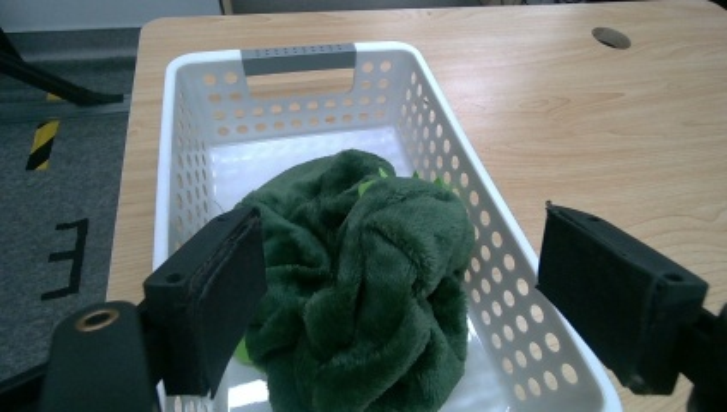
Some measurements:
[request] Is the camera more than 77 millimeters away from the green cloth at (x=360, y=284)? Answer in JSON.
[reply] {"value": true}
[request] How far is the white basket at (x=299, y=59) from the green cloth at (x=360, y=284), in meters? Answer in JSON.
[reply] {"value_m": 0.174}
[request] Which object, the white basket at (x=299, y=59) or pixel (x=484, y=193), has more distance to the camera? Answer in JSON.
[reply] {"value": "white basket at (x=299, y=59)"}
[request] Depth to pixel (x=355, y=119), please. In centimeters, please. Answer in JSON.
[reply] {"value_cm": 31.0}
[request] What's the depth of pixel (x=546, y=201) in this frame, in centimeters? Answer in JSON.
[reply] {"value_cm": 29.7}
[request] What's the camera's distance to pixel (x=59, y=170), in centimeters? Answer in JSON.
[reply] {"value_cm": 97.8}
